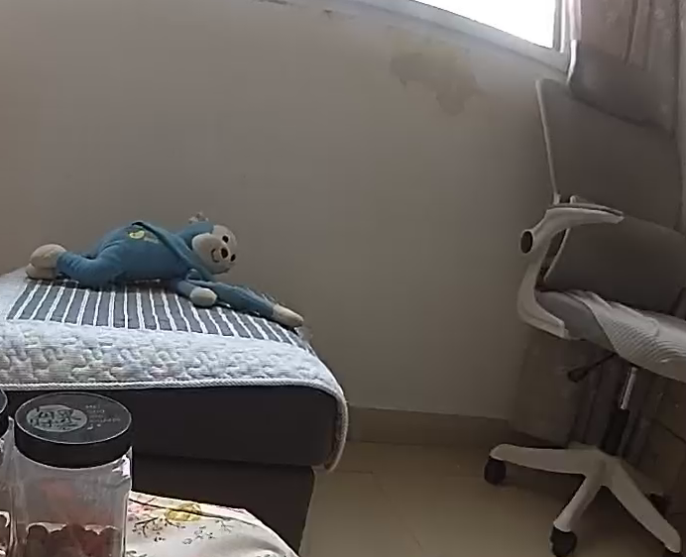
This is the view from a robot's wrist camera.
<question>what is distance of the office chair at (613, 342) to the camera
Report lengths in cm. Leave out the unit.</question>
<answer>111.1</answer>
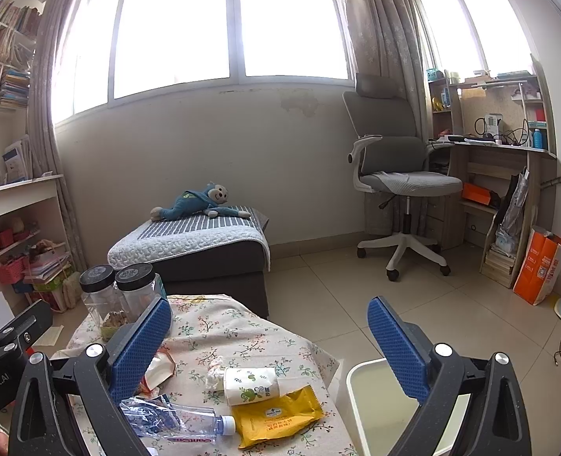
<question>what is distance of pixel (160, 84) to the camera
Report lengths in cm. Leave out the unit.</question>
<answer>108.4</answer>
